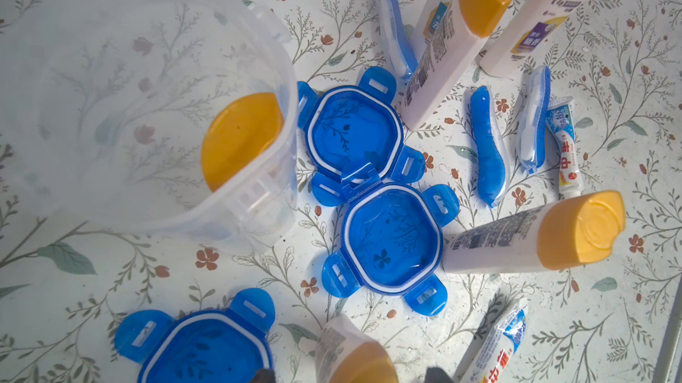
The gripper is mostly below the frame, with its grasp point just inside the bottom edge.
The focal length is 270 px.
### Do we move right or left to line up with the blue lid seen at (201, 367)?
left

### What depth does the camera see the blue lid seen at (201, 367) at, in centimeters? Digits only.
18.6

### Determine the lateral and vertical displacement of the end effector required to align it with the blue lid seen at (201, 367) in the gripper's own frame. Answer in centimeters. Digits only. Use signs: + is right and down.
-10.8, 7.5

